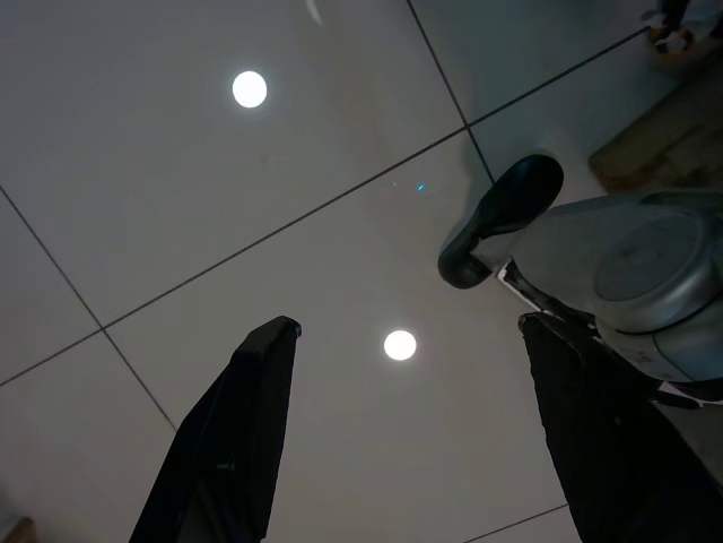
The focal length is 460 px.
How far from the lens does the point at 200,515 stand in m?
0.062

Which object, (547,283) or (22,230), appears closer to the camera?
(547,283)

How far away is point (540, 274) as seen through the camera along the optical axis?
334mm

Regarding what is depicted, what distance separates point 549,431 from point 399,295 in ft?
1.773

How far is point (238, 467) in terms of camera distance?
0.224ft

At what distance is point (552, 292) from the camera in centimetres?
30.4

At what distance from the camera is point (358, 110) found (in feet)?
1.878

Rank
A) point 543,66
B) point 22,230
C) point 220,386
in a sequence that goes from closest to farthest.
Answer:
point 220,386 < point 543,66 < point 22,230

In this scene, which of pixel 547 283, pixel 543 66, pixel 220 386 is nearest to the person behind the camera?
pixel 220 386

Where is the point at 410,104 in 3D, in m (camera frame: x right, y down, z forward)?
(0.056, -0.203, 0.565)

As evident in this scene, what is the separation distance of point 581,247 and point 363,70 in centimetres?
38.4

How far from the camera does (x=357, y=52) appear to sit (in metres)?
0.555

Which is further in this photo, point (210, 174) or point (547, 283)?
point (210, 174)

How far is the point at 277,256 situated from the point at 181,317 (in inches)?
6.90

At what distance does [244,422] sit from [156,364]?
0.698 metres

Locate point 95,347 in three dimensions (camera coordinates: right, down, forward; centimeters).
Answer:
(-40.8, 11.7, 69.2)

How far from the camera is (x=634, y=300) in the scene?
22.7 centimetres

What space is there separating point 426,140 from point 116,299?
494 millimetres

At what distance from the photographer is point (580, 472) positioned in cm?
8.0

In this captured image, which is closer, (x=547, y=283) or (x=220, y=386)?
(x=220, y=386)

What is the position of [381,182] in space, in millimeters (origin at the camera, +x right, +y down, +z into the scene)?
(20, -113, 596)

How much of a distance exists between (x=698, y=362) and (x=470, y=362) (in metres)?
0.443

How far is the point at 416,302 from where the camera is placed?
63.4 centimetres
